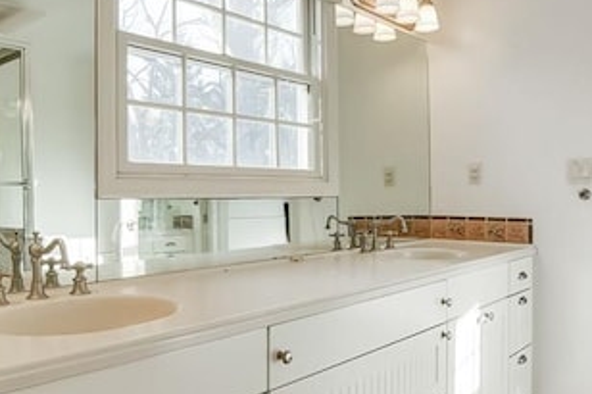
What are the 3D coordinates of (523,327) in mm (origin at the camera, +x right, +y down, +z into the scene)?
(1076, 619, 2615)

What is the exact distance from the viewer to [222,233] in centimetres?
209

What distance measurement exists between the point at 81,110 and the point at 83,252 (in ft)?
1.37

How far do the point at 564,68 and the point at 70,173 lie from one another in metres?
2.30

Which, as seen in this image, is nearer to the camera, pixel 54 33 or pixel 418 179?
pixel 54 33

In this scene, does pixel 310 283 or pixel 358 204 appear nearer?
pixel 310 283

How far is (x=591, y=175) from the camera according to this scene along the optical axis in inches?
102

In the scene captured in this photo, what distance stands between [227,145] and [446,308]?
1.01 metres

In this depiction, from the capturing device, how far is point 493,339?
233 cm

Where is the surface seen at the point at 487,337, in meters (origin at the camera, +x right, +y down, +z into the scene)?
(0.79, 0.58, 2.28)

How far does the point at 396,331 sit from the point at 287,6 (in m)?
1.40

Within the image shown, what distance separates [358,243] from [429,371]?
0.82 metres

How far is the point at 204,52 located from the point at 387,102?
118 cm

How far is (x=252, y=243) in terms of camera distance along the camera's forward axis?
2.21 metres

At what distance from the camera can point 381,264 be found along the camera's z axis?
7.05 ft

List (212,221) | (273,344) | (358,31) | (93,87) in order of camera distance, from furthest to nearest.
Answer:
(358,31), (212,221), (93,87), (273,344)

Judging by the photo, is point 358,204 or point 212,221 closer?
point 212,221

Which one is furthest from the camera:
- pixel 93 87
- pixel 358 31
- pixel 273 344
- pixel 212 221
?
pixel 358 31

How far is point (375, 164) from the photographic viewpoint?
9.10 ft

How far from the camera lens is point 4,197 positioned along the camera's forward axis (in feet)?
4.77

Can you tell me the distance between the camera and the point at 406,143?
297 centimetres

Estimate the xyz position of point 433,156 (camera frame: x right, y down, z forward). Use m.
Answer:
(0.77, -0.23, 3.10)

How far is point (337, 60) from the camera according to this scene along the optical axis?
8.20 ft
